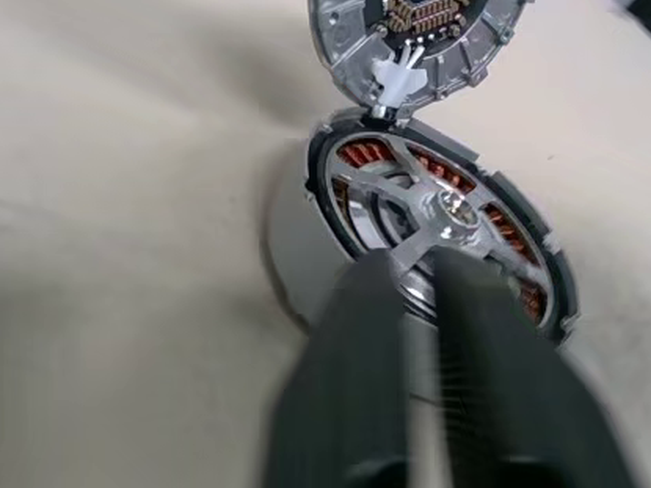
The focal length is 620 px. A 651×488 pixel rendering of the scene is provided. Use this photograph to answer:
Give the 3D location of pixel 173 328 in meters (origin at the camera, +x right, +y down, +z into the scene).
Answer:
(-0.034, 0.019, 0.143)

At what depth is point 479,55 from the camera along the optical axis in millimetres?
211

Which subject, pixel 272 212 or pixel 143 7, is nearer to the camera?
pixel 272 212

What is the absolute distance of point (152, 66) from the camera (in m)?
0.202

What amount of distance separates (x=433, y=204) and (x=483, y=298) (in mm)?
98

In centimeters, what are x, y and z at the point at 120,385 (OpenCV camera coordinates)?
(-4.2, 2.9, 12.9)

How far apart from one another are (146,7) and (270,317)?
0.433ft

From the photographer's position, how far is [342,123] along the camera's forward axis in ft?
0.608

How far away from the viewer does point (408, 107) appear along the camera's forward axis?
200mm

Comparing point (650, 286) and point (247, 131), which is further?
point (650, 286)

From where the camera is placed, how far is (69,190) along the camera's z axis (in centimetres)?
15.4

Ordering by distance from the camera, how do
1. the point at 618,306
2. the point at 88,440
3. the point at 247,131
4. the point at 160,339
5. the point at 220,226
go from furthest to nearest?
the point at 618,306 > the point at 247,131 > the point at 220,226 > the point at 160,339 > the point at 88,440

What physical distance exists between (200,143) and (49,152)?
1.77 inches

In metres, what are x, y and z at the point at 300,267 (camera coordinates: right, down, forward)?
(-0.006, 0.006, 0.159)

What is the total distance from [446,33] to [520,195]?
6.1 centimetres

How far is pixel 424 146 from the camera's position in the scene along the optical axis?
20.3cm

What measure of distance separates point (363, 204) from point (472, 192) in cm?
5.3

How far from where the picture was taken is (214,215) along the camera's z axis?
17.3 cm

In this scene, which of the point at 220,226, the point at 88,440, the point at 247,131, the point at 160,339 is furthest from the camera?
the point at 247,131

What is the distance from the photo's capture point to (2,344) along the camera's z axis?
12.3cm

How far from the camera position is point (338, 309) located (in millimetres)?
80

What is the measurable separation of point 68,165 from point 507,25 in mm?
150

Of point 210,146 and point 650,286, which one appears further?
point 650,286
